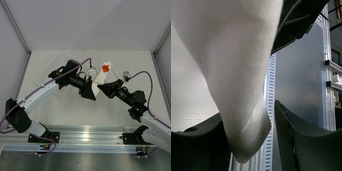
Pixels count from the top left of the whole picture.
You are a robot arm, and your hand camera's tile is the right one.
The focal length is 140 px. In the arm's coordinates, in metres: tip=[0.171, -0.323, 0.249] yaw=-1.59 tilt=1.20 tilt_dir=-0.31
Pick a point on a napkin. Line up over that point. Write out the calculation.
Napkin: at (238, 71)
Spot straight below the gripper: (195, 111)
Error right in the picture ≈ -0.062 m (as if seen from straight overhead; perspective puts the point's pixel right of the landing spot)
Error up in the picture ≈ 0.002 m
Picture right, in the arm's axes = (cos(yaw), sin(yaw)) = (cos(-1.59), sin(-1.59)) = (-0.019, -1.000)
Picture up, in the arm's axes = (-sin(yaw), cos(yaw)) = (1.000, -0.019)
Move = error right × picture right + error up × picture up = -0.062 × (-0.019, -1.000) + 0.002 × (1.000, -0.019) = (0.003, 0.062) m
Goal = tip + move = (0.171, -0.323) + (0.003, 0.062) = (0.174, -0.261) m
Distance to move = √(0.003² + 0.062²) = 0.062 m
Lined up to begin with (within 0.02 m)? 0.062 ≥ 0.02, so no
